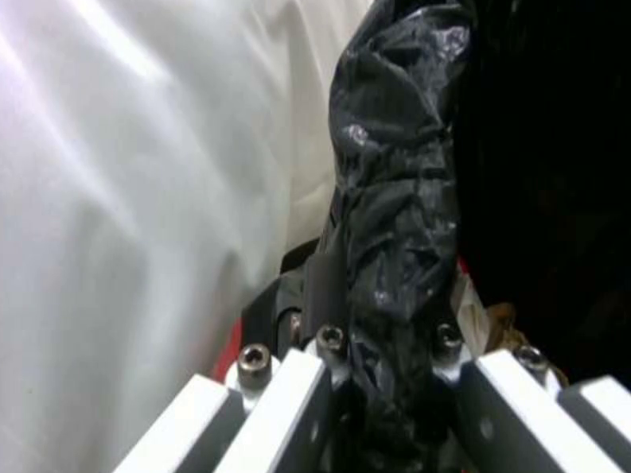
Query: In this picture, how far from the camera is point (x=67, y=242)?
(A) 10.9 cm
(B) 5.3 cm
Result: (A) 10.9 cm
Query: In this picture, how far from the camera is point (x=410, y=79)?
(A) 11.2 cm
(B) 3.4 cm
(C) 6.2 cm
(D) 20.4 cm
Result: (A) 11.2 cm
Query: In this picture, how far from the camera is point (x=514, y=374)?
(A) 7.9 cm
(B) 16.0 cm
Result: (A) 7.9 cm
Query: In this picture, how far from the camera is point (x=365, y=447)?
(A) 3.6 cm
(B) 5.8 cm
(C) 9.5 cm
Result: (C) 9.5 cm
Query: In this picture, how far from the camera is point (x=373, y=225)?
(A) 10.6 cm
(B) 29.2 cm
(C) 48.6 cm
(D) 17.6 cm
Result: (A) 10.6 cm
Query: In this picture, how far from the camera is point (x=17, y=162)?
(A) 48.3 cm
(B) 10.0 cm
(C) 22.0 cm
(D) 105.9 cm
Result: (B) 10.0 cm
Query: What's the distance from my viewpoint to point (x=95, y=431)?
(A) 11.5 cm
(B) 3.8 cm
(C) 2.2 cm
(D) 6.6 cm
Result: (A) 11.5 cm
